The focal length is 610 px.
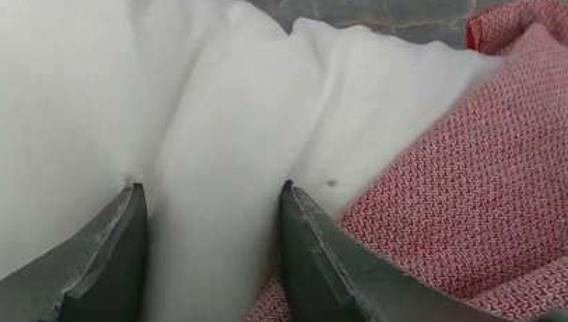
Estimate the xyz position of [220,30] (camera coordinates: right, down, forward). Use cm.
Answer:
(-1.9, -3.8, 17.2)

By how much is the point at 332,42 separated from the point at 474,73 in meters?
0.043

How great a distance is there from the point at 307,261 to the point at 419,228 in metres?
0.059

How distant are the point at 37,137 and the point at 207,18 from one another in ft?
0.194

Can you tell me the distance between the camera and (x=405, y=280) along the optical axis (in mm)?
92

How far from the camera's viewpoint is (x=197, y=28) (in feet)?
0.559

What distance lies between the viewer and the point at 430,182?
6.15 inches

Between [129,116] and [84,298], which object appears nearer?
[84,298]

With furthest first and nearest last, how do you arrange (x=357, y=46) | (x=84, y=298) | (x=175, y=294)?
(x=357, y=46), (x=175, y=294), (x=84, y=298)

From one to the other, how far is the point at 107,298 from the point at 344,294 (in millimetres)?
35

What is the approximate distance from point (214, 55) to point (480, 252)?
0.085 m

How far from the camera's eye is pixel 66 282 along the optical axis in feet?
0.280

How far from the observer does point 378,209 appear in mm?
152

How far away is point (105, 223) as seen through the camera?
11.2cm

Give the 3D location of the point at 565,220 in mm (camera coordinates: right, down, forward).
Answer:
(69, 14, 157)

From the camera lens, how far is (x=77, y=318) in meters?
0.072

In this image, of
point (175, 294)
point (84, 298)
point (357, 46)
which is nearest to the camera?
point (84, 298)

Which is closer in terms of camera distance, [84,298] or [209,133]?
[84,298]

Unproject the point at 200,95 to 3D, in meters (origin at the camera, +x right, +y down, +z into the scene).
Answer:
(-0.022, -0.017, 0.160)

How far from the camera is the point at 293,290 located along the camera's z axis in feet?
0.378

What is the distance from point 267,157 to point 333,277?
67 mm

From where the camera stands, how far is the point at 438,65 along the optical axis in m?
0.185

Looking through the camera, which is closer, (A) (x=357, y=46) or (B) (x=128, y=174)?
(B) (x=128, y=174)
